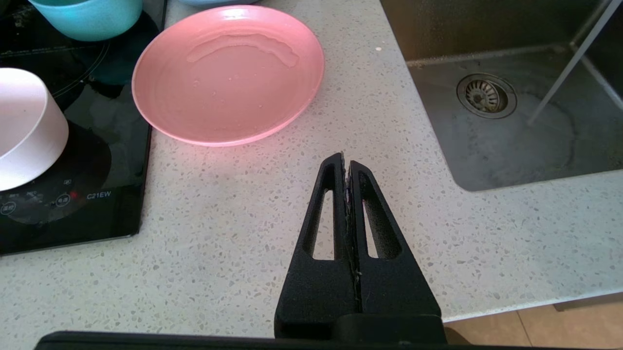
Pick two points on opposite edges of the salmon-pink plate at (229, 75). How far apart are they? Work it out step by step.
Real size ≈ 19.9 cm
Endpoints: (132, 93), (324, 59)
Size in pixels = √((324 − 132)² + (93 − 59)²) = 195 px
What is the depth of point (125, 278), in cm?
26.1
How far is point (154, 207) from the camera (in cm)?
29.0
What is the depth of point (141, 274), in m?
0.262
